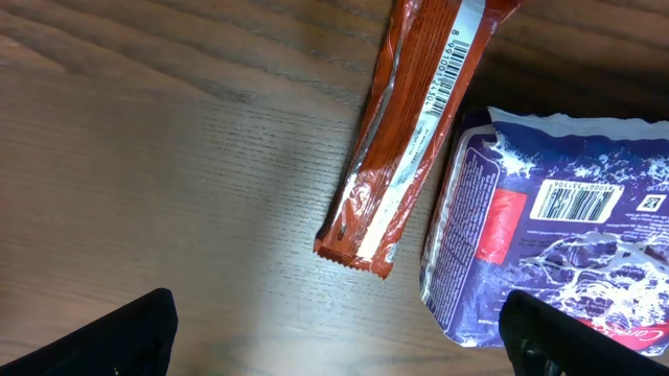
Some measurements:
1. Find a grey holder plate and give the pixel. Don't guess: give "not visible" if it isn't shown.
not visible
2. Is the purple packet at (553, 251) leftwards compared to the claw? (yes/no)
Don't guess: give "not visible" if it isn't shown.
No.
